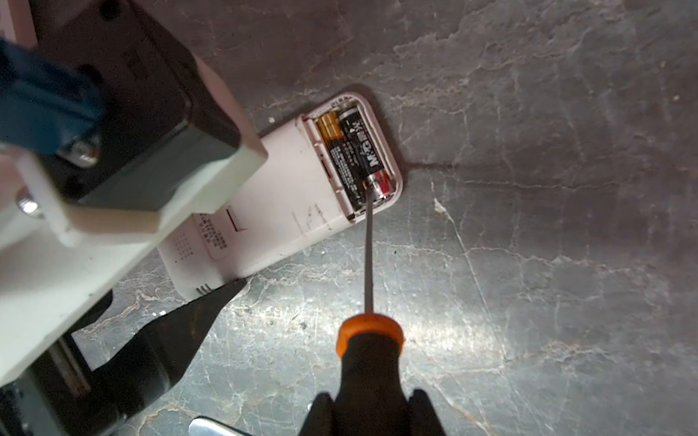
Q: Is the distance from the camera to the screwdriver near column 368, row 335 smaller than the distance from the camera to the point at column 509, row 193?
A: Yes
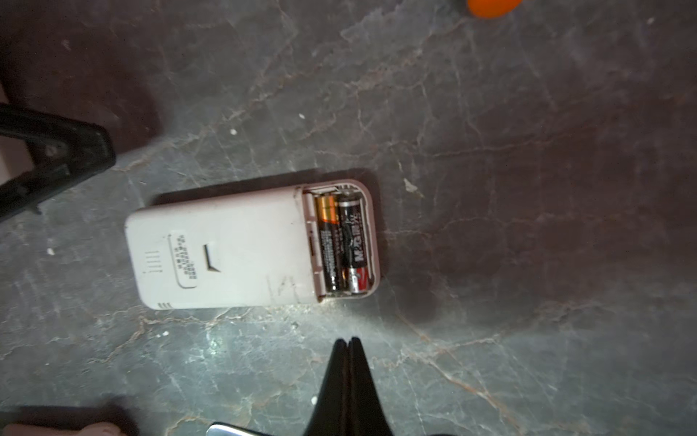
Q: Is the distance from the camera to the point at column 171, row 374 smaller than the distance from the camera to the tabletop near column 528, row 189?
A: No
